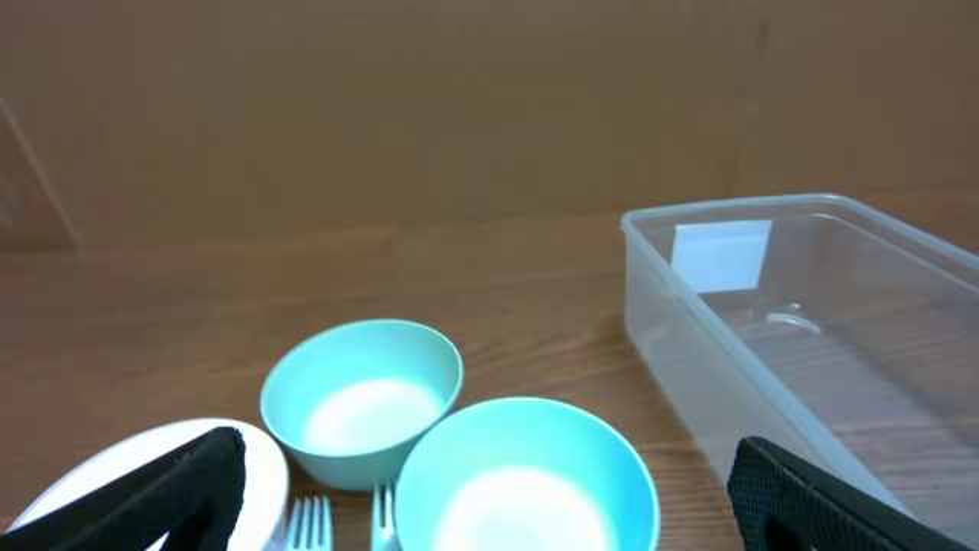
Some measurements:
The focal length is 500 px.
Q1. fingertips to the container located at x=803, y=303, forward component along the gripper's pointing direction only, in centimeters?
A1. around 29.9 cm

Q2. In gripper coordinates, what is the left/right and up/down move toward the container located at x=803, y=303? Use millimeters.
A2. 267 mm to the right, 134 mm down

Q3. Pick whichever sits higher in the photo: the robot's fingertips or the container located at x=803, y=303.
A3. the container located at x=803, y=303

